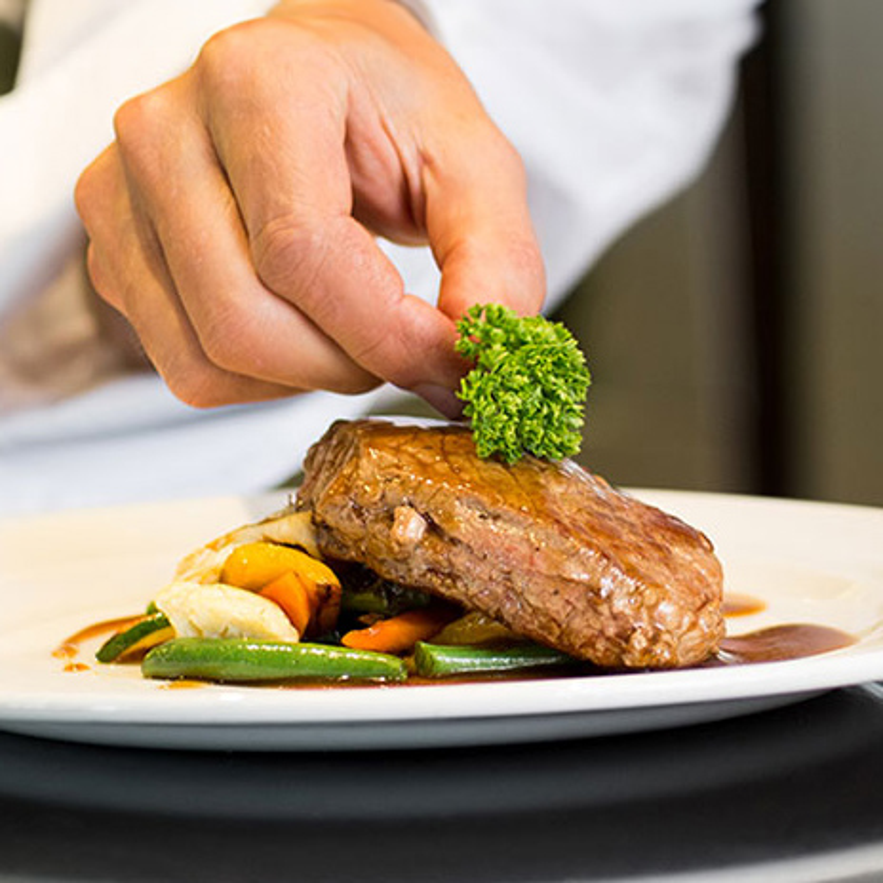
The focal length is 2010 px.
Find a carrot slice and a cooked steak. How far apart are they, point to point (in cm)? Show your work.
Carrot slice: at (400, 630), depth ≈ 51.7 cm
Cooked steak: at (518, 543), depth ≈ 49.4 cm
Difference in the image plane ≈ 3.8 cm
Depth difference = 51.7 - 49.4 = 2.3 cm
Total distance = √(difference in the image plane² + depth difference²) = √(3.8² + 2.3²) = 4.4 cm
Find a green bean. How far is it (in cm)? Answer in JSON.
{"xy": [267, 661], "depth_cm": 47.9}
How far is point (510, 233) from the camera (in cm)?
57.9
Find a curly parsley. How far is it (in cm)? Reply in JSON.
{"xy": [522, 385], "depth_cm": 50.5}
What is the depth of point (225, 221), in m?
0.574
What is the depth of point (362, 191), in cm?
63.9
